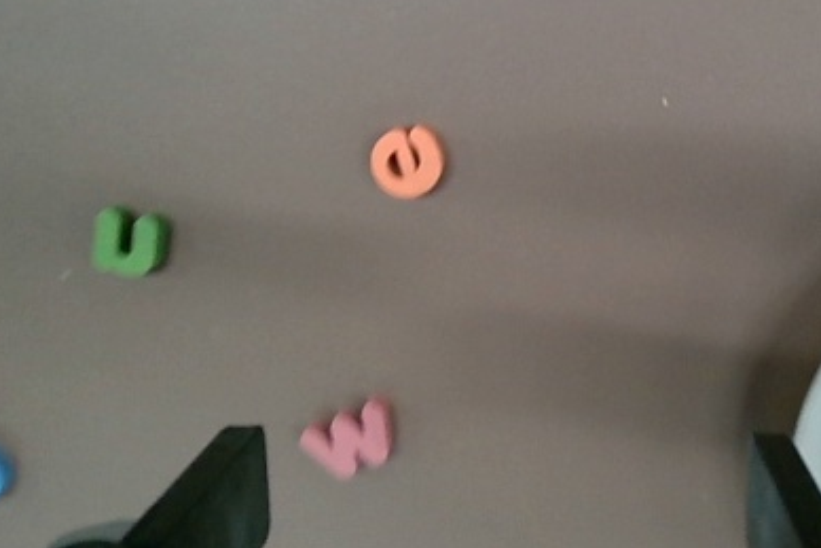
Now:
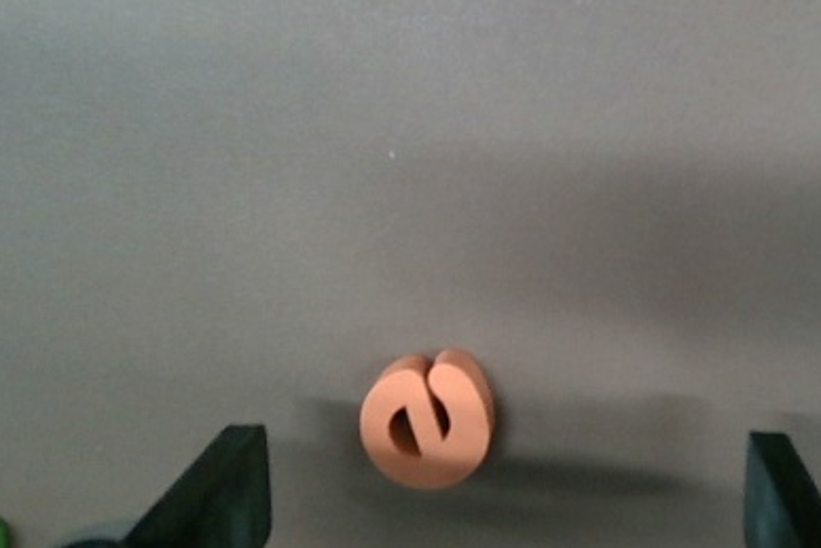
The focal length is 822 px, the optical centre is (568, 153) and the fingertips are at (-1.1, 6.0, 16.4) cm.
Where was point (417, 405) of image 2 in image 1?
[402, 150]
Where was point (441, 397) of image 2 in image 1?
[417, 148]
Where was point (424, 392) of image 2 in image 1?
[405, 143]
